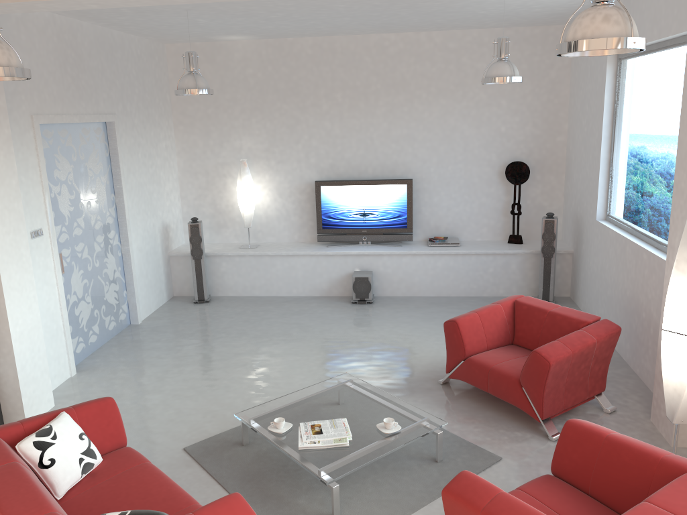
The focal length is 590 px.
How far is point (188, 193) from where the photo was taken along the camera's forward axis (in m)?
8.80

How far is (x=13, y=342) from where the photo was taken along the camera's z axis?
480cm

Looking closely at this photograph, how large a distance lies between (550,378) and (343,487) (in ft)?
5.75

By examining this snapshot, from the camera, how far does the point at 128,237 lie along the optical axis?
716 cm

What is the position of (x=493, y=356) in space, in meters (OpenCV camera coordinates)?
(1.29, 0.85, 5.13)

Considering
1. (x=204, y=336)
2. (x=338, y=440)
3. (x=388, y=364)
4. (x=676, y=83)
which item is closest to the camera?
(x=338, y=440)

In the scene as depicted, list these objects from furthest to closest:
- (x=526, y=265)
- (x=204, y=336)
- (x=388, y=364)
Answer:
(x=526, y=265)
(x=204, y=336)
(x=388, y=364)

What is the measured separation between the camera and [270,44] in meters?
8.18

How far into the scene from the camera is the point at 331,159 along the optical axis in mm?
8455

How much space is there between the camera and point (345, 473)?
371cm

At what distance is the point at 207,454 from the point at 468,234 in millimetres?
5224

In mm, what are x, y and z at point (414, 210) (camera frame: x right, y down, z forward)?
(1011, -676, 8499)

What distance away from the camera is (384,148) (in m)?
8.34

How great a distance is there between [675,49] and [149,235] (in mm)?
6184

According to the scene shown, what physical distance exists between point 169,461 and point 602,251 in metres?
4.94

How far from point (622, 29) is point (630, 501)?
7.65ft

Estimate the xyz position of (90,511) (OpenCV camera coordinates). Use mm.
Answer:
(-1399, 1410, 3296)

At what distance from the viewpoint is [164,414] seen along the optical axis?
5.13 meters

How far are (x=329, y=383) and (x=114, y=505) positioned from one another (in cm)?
204

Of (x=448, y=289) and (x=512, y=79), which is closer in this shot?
(x=512, y=79)

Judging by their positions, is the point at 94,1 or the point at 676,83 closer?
the point at 94,1

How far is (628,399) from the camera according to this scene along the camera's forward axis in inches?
202

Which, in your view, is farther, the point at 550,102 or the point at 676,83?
the point at 550,102
